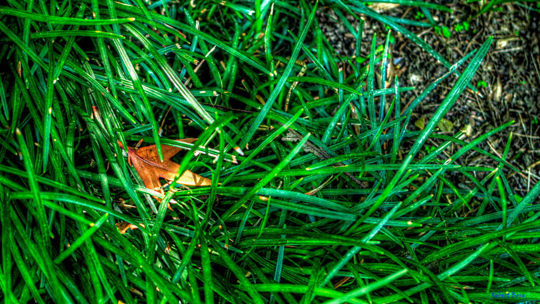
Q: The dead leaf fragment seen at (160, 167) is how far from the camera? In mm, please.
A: 305mm
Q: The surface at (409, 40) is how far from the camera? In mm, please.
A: 406mm
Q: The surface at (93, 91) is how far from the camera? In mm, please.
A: 310mm
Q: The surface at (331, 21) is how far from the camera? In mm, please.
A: 402mm
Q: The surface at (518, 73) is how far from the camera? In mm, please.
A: 406mm
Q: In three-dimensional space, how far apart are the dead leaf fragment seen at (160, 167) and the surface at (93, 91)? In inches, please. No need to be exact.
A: 3in
